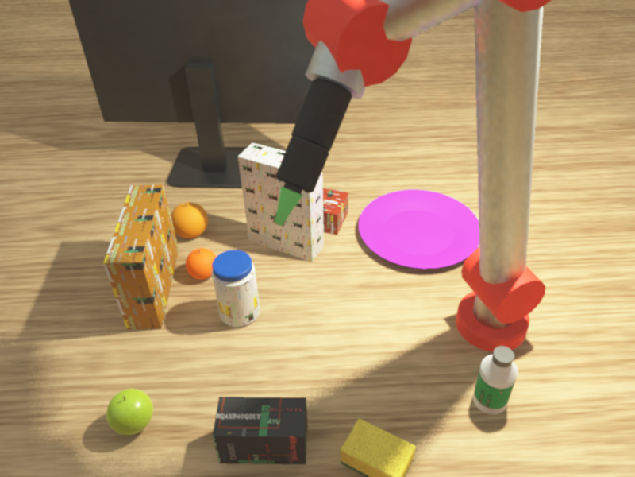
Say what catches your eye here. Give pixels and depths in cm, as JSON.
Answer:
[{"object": "sponge", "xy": [376, 451], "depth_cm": 83.8}, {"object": "bottle", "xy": [495, 381], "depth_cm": 87.1}, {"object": "plate", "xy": [419, 228], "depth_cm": 126.2}, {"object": "monitor", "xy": [198, 71], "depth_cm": 125.5}]

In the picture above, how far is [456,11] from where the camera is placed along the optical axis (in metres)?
0.630

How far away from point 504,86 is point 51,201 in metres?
1.092

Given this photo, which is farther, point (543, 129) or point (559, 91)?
point (559, 91)

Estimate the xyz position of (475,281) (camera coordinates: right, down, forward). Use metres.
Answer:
(0.265, 0.072, 0.974)

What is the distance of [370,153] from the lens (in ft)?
4.899

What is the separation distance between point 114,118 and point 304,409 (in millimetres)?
880

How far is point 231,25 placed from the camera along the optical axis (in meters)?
1.211

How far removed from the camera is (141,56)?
4.163ft

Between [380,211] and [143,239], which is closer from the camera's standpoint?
[143,239]

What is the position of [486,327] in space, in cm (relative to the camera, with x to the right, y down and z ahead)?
(29.4, 15.5, 101.1)

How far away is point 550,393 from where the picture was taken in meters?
0.949

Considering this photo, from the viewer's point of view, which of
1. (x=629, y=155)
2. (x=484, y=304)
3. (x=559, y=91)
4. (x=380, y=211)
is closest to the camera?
(x=484, y=304)

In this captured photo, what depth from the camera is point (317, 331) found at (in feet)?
3.466

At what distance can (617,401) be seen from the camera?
936 millimetres

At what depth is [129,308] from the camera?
1029 mm

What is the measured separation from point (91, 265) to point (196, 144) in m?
0.483

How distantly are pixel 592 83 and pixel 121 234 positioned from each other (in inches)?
57.78
